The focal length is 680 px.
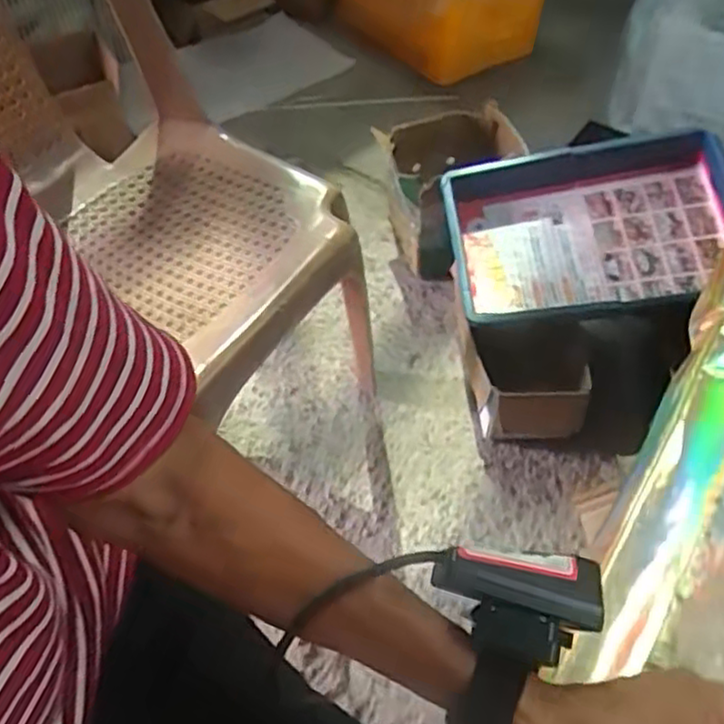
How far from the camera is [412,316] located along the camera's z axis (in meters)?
1.224

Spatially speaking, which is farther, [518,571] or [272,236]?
[272,236]

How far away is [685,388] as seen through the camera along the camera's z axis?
0.518 metres

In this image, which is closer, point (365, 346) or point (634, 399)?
point (365, 346)

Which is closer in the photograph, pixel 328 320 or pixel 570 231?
pixel 570 231

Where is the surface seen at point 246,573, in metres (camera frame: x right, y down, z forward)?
(-0.051, 0.093, 0.315)

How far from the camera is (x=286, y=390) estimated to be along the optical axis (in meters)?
1.119

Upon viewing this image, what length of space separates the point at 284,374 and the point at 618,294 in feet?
1.770

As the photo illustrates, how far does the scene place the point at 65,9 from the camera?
1295mm

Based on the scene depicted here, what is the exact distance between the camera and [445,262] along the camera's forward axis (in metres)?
1.202

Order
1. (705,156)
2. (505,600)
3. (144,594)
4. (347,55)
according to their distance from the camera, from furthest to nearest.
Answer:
1. (347,55)
2. (705,156)
3. (144,594)
4. (505,600)

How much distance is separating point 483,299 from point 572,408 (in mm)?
221

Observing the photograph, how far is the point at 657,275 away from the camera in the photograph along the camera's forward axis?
3.281 ft

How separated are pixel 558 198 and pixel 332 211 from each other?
435 millimetres

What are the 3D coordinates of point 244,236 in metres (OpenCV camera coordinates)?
(-0.135, -0.145, 0.778)

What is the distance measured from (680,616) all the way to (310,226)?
525 mm

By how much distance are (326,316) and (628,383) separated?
1.749ft

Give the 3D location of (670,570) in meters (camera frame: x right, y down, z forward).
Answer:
(0.185, 0.124, 0.418)

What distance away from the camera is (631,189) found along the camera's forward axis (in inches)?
40.43

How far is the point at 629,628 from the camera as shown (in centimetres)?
40.7

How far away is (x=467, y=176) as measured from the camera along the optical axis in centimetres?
107.8

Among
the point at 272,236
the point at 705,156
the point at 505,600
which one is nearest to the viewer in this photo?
the point at 505,600

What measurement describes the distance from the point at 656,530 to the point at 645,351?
2.541ft
